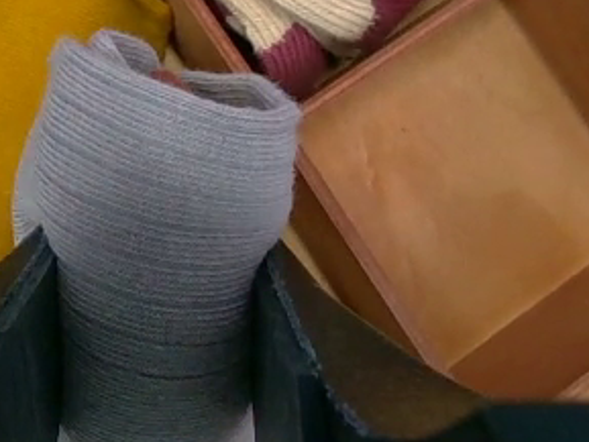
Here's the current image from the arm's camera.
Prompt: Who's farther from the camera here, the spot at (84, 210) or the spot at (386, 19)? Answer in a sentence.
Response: The spot at (386, 19) lies farther out.

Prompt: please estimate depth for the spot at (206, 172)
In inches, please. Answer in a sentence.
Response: I'd estimate 4.7 inches.

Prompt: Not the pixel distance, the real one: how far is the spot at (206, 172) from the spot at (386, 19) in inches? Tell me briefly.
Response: Approximately 3.3 inches.

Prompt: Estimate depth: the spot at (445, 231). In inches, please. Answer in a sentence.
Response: It's 8.9 inches away.

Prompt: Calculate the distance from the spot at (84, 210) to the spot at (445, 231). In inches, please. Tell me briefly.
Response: approx 5.1 inches

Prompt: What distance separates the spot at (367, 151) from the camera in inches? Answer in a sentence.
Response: The depth is 8.8 inches.

